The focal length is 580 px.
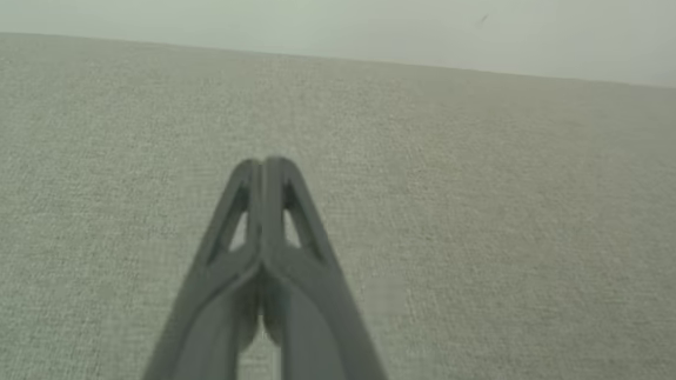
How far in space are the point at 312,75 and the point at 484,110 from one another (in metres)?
0.128

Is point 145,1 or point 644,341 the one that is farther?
point 145,1

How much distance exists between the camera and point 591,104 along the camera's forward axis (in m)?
0.468

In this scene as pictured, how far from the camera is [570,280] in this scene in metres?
0.285

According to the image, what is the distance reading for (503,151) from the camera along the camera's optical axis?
0.374m

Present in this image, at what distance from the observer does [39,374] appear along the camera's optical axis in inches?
7.90

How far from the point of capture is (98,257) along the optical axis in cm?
24.7

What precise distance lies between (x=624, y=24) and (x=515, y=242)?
51.9 cm

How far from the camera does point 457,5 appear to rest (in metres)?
0.661

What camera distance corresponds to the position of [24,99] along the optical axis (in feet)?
1.142

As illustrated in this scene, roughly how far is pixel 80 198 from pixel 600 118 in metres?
0.367

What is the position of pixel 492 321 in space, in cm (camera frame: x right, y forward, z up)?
(6.5, 25.7, -5.6)

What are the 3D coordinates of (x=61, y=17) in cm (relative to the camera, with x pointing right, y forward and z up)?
(-31.1, 60.1, 19.6)

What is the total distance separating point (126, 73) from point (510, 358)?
0.314 metres

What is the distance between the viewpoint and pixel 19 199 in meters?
0.268

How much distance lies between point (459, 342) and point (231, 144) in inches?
6.55

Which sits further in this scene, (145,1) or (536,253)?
(145,1)

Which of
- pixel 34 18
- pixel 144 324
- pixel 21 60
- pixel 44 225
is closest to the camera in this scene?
pixel 144 324

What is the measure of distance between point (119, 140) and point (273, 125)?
0.095 m

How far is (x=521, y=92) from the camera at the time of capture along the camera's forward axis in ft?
1.536

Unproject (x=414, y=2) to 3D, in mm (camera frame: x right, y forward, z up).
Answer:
(86, 652, 212)

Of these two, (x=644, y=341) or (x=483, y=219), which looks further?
(x=483, y=219)

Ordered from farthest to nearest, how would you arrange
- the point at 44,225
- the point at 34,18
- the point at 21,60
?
the point at 34,18 > the point at 21,60 > the point at 44,225
